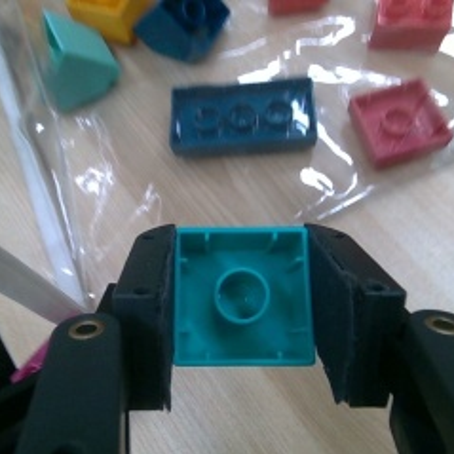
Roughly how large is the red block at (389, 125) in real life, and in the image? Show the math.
Actual size ≈ 3.4 cm
Edge pixels: (360, 135), (439, 109)
Size in pixels = √((439 - 360)² + (135 - 109)²) = 83 px
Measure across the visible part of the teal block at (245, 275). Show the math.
Actual size ≈ 3.0 cm
Edge pixels: (245, 228), (245, 363)
Size in pixels = 363 - 228 = 135 px
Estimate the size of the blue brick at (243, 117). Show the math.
Actual size ≈ 6.4 cm
Edge pixels: (172, 123), (314, 112)
Size in pixels = √((314 - 172)² + (123 - 112)²) = 142 px
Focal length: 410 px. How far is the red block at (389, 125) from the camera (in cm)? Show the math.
Depth = focal length × actual size / size in pixels = 410 × 3.4 / 83 = 16.8 cm
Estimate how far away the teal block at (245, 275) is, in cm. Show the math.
Depth = focal length × actual size / size in pixels = 410 × 3.0 / 135 = 9.1 cm
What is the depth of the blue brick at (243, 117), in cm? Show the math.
Depth = focal length × actual size / size in pixels = 410 × 6.4 / 142 = 18.5 cm
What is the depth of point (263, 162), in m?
0.188
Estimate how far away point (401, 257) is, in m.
0.166
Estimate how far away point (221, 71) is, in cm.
20.7
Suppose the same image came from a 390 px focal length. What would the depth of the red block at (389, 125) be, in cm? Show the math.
Depth = focal length × actual size / size in pixels = 390 × 3.4 / 83 = 16.0 cm
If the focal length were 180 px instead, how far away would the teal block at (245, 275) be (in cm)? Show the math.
Depth = focal length × actual size / size in pixels = 180 × 3.0 / 135 = 4.0 cm
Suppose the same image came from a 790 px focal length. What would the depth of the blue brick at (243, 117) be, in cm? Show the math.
Depth = focal length × actual size / size in pixels = 790 × 6.4 / 142 = 35.6 cm
